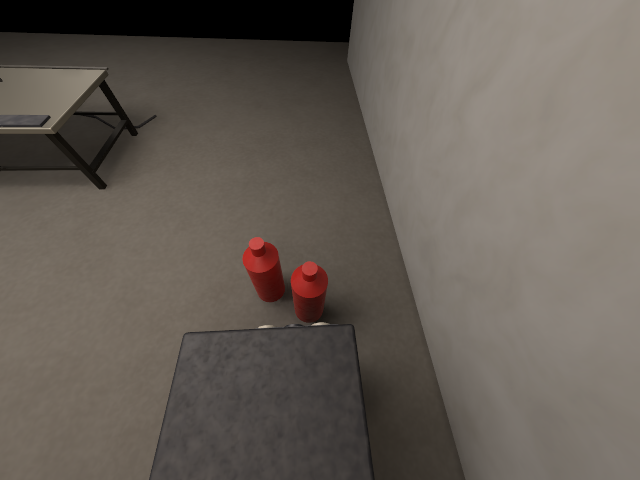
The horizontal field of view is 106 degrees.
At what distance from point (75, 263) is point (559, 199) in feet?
11.891

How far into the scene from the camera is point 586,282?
0.895 metres

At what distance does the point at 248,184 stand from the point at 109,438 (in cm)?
252.6

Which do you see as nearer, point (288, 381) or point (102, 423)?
point (288, 381)

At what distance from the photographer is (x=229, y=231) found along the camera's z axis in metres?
2.634

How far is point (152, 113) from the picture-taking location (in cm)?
379.3

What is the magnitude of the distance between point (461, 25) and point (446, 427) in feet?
8.972

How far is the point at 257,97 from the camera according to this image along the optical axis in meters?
4.193

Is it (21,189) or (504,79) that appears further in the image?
(21,189)

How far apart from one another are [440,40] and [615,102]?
139.9 cm

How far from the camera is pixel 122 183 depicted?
2953 mm

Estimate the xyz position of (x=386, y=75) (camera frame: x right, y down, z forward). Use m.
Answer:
(0.789, -1.951, 2.881)

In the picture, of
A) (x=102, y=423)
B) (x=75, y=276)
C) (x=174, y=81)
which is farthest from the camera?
(x=174, y=81)

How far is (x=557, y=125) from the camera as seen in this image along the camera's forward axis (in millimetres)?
982

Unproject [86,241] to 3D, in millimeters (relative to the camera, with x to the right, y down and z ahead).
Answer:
(-2392, 15, 2490)

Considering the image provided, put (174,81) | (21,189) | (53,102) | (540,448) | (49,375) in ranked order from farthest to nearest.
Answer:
1. (174,81)
2. (21,189)
3. (53,102)
4. (49,375)
5. (540,448)

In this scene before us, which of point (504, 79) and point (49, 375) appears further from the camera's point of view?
point (49, 375)

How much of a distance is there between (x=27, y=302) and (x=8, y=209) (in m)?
1.343

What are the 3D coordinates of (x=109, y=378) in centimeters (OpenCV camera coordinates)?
(-159.9, 105.2, 184.6)

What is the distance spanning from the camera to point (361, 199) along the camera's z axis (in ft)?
9.770

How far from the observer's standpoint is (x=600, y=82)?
0.838m

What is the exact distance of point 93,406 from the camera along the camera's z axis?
1.748 metres

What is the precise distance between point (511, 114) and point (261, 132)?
3.209m
